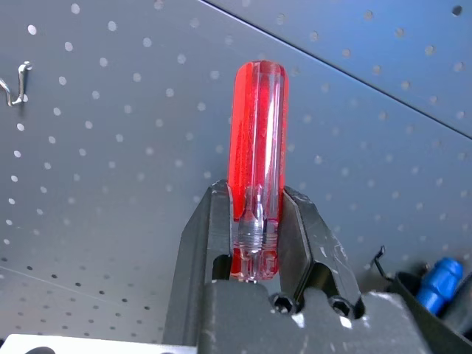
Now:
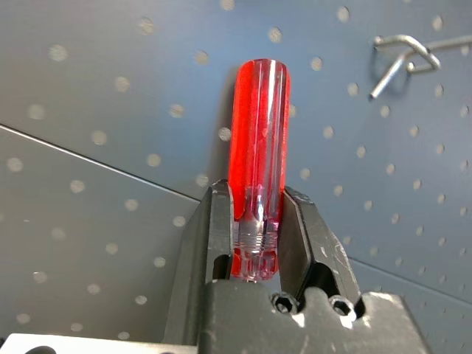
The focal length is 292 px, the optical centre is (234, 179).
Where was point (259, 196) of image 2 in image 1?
moved
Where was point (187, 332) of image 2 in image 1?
on the gripper
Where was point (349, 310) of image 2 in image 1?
on the gripper
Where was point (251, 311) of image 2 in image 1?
on the gripper
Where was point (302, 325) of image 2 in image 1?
on the gripper
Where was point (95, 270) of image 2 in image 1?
[347, 143]
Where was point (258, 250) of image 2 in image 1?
moved
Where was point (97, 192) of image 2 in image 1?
[364, 85]
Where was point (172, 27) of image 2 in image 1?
out of view
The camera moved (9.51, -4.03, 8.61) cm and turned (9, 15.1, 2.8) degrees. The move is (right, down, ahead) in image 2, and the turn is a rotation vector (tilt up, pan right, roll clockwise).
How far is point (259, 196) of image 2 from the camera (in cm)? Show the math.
In image 1: it moved, so can't triangulate
Estimated depth ≈ 11.6 cm
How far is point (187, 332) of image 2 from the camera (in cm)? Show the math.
In image 1: it moves with the camera, so can't triangulate
Estimated depth ≈ 6.1 cm
